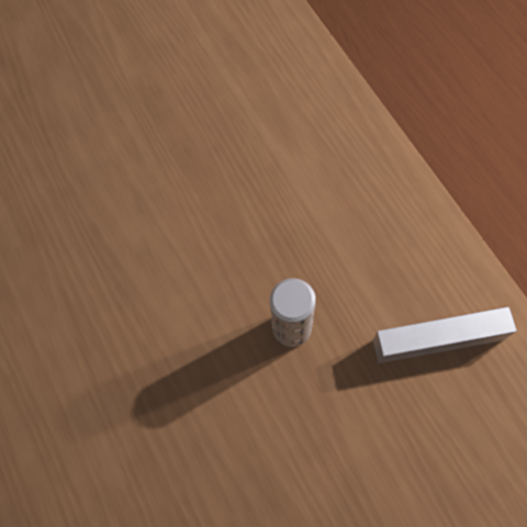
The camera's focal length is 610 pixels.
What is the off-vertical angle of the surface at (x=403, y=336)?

About 90 deg.

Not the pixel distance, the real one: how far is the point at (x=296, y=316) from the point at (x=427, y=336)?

About 7.4 in.

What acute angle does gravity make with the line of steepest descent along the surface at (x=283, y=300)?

About 90 deg.

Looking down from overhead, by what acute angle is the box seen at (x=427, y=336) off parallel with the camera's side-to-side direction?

About 10 deg.

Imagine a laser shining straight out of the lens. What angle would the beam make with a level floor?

About 69 deg.

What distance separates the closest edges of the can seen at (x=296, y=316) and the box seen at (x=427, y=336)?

About 3.3 in.

